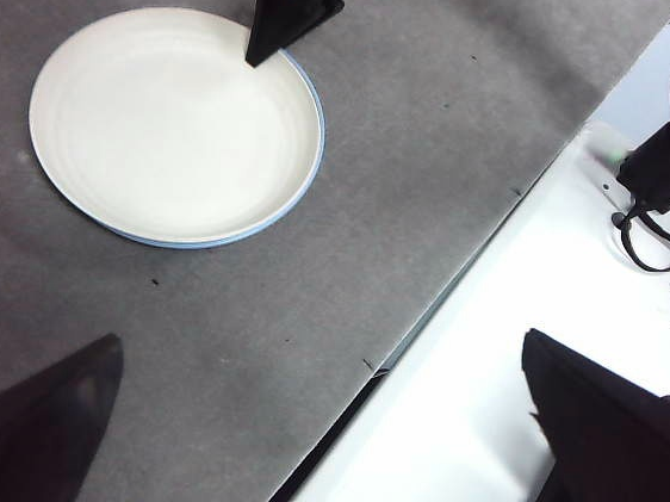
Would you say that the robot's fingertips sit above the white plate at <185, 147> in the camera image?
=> No.
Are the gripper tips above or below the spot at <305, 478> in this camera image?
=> In the camera image, the gripper tips are above the spot at <305, 478>.
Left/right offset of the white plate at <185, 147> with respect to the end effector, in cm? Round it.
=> 11 cm left.
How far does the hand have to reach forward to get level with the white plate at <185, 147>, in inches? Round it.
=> About 12 in, forward only.
